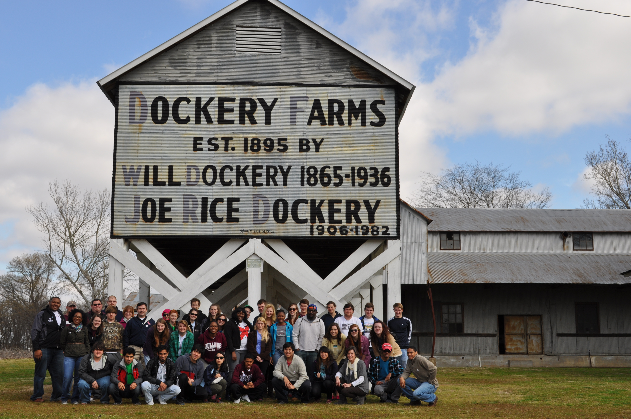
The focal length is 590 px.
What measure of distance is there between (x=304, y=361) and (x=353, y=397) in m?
1.37

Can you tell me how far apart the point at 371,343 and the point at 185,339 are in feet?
12.2

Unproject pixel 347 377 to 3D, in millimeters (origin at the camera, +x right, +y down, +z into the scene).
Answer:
(619, 3238, 11359)

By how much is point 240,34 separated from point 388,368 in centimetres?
913

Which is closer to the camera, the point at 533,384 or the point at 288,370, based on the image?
the point at 288,370

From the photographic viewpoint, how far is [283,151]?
48.7 feet

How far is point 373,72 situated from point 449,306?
16.6 meters

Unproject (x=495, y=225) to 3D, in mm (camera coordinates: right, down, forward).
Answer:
(9443, 837, 30938)

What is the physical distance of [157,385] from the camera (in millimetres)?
11062

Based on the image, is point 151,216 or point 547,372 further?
point 547,372

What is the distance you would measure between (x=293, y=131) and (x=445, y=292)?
16.6 m

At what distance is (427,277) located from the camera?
26703mm

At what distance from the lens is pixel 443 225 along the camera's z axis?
101ft

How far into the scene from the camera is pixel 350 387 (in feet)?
36.7

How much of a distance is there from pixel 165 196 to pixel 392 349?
6.67 metres

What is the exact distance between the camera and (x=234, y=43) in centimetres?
1523

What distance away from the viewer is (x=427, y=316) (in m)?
28.6

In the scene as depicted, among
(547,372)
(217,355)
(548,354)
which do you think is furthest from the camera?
(548,354)

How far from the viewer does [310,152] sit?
1486cm

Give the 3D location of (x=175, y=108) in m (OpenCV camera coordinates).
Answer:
(-3.53, -2.53, 14.87)

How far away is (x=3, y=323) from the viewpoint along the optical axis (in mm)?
54875

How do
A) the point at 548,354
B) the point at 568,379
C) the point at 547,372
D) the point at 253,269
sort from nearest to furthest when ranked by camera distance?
the point at 253,269
the point at 568,379
the point at 547,372
the point at 548,354

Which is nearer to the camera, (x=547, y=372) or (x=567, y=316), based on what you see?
(x=547, y=372)
